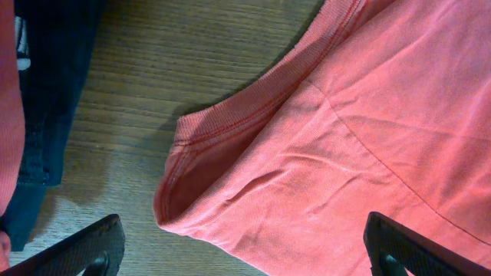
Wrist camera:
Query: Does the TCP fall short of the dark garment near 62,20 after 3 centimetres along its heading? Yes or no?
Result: yes
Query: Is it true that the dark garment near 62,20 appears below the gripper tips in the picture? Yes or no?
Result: no
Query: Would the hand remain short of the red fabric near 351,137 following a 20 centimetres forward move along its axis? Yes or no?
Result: no
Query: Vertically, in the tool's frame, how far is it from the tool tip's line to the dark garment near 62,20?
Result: up by 7.1 centimetres
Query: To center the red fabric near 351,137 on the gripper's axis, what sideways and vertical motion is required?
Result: right by 7.1 centimetres; up by 0.0 centimetres
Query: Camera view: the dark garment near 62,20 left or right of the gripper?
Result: left
